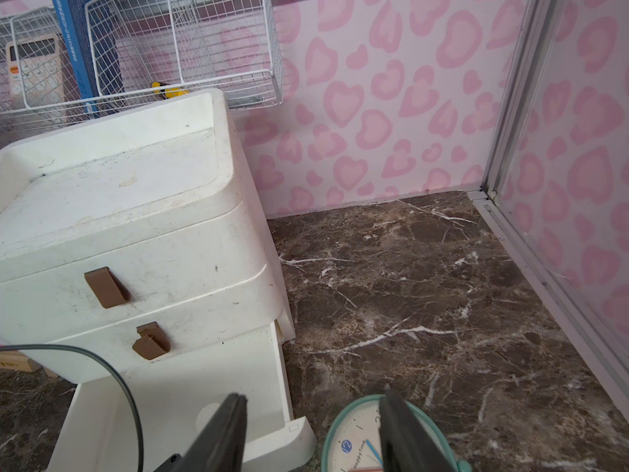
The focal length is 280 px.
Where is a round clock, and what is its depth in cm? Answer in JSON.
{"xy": [350, 451], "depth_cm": 27.6}
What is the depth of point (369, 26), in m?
0.442
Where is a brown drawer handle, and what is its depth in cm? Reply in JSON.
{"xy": [108, 287], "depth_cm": 23.9}
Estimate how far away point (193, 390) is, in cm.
37.0
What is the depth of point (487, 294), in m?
0.401
